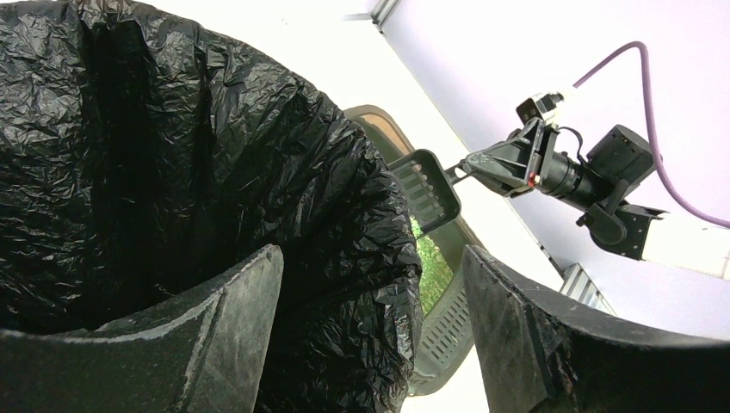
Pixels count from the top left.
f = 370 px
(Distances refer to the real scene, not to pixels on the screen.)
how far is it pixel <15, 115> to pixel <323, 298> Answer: ~0.166 meters.
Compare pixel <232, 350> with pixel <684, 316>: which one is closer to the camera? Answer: Pixel <232, 350>.
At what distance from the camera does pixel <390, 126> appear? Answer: ~0.519 meters.
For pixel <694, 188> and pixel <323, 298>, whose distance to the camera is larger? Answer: Pixel <694, 188>.
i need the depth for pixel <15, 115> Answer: ~0.156 meters.
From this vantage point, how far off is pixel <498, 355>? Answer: ~0.106 meters.
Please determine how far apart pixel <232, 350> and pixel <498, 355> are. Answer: ~0.073 meters.
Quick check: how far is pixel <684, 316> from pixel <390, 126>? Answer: ~0.704 meters.
